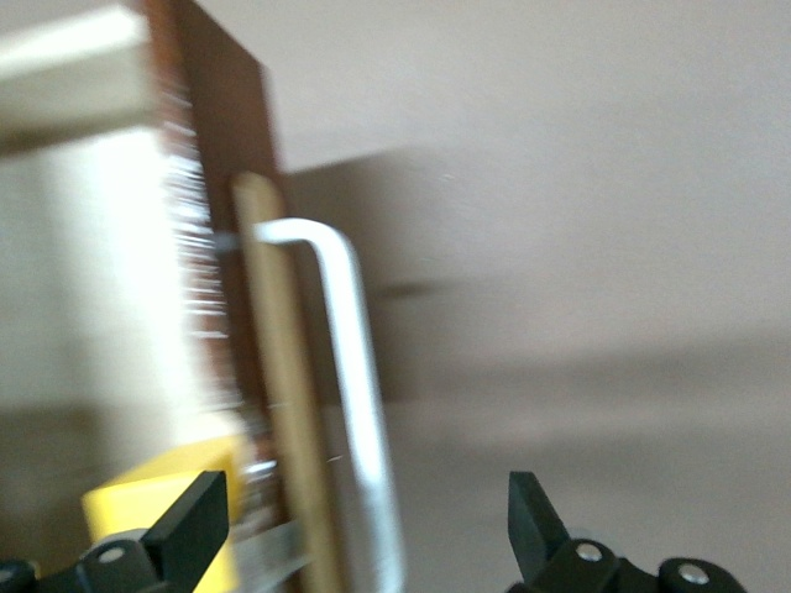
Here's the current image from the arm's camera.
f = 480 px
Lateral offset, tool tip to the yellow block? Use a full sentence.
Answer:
The left/right gap between the gripper fingers and the yellow block measures 8.6 centimeters left.
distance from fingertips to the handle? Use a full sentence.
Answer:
From the end effector fingertips to the handle it is 3.0 centimeters.
